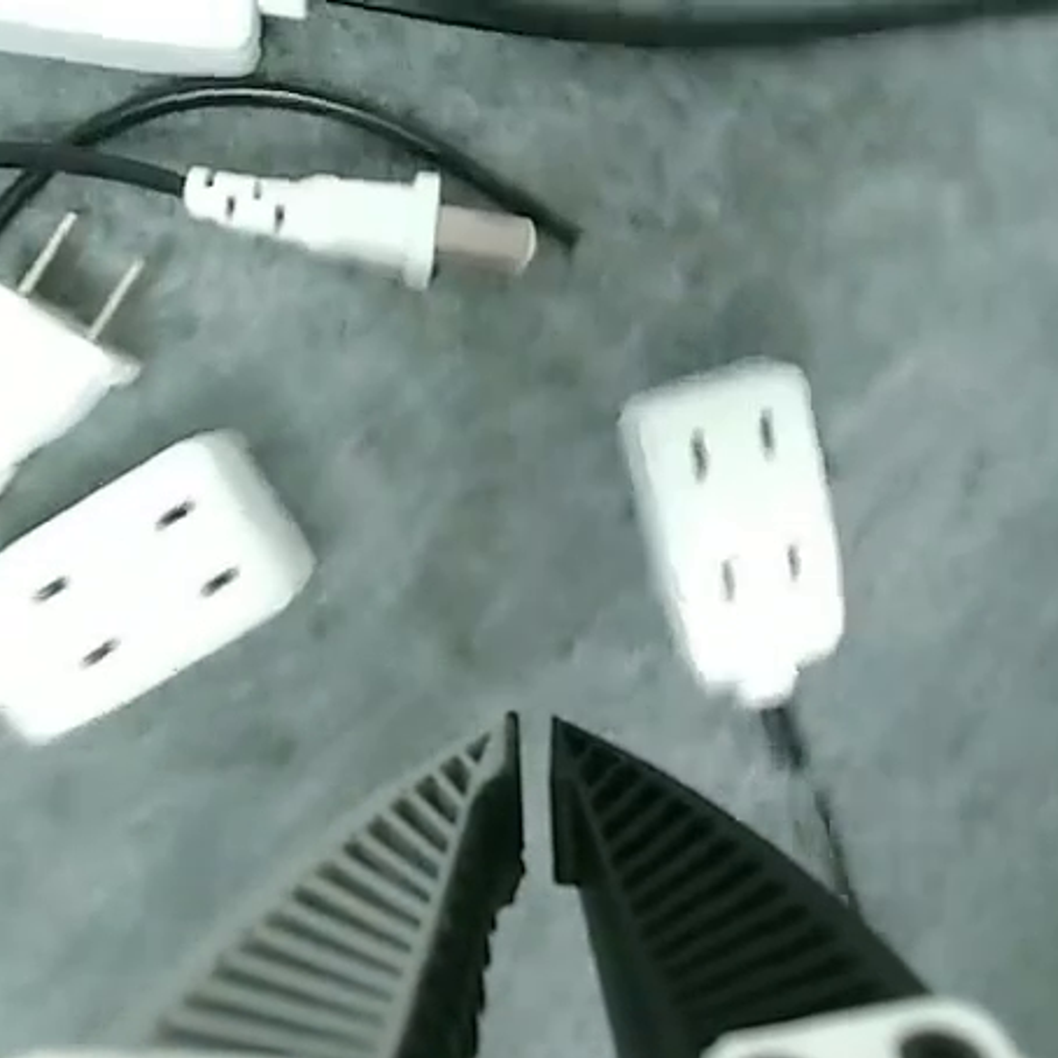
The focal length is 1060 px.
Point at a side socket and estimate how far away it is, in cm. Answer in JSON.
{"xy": [124, 583], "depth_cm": 16.4}
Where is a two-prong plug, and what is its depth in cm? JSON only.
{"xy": [22, 371], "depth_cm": 15.2}
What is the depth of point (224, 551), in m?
0.164
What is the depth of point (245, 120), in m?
0.157
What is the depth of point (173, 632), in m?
0.168
